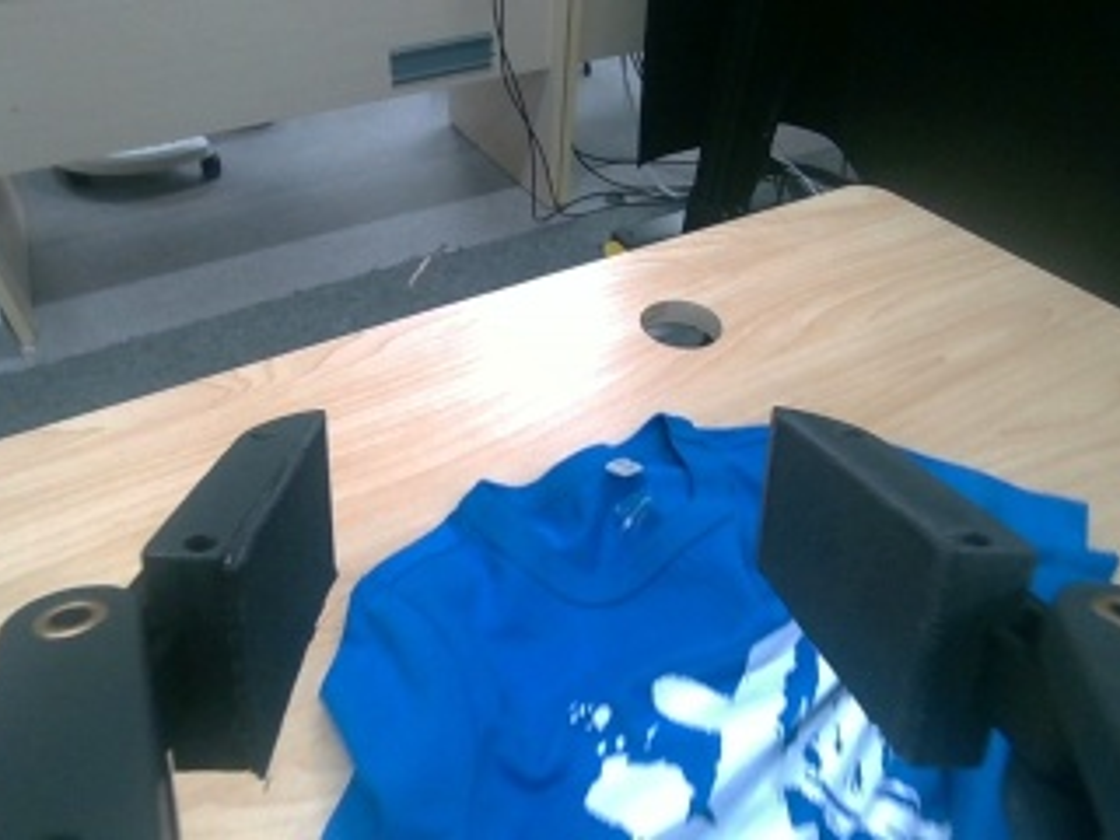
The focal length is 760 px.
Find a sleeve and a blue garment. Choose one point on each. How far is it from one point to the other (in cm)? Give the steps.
Sleeve: at (393, 691), depth ≈ 27.0 cm
Blue garment: at (586, 691), depth ≈ 28.2 cm
Gap across the image ≈ 7.1 cm
Depth gap = 28.2 - 27.0 = 1.2 cm
Straight-line distance = √(gap across the image² + depth gap²) = √(7.1² + 1.2²) = 7.2 cm
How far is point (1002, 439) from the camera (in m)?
0.39
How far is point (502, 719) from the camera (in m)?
0.27
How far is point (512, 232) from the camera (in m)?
1.64
